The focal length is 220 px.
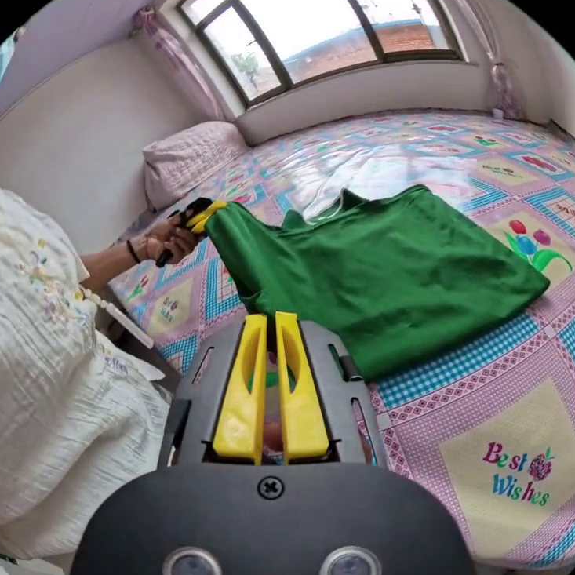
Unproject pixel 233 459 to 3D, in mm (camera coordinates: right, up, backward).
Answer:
(-16, -51, -52)

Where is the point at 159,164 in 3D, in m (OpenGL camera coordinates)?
(-1.220, 1.248, -1.785)

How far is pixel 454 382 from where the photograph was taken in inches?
8.36

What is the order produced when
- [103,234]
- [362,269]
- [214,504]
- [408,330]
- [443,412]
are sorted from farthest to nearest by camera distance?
[103,234] → [362,269] → [408,330] → [443,412] → [214,504]

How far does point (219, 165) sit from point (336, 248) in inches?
88.85

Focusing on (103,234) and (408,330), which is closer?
(408,330)

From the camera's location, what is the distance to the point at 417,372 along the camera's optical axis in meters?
0.248

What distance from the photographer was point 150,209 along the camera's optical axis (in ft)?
7.172

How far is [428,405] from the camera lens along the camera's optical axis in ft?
0.686

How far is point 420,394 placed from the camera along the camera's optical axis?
225mm

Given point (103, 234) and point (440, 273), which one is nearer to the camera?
point (440, 273)

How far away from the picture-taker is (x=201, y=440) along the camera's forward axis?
53mm

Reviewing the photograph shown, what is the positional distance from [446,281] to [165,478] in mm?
398

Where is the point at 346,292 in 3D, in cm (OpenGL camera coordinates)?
(10.0, -0.6, -36.8)

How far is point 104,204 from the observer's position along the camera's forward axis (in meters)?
1.858

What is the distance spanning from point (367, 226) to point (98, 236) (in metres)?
2.725

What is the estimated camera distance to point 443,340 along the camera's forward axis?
25.1 centimetres

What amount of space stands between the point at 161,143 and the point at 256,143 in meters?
1.074

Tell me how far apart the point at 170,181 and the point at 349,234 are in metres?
2.120

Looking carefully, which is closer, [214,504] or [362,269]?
[214,504]

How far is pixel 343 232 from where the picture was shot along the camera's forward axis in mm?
482

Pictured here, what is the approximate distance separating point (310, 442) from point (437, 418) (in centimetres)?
23.8

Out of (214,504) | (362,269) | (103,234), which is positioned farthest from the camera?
(103,234)
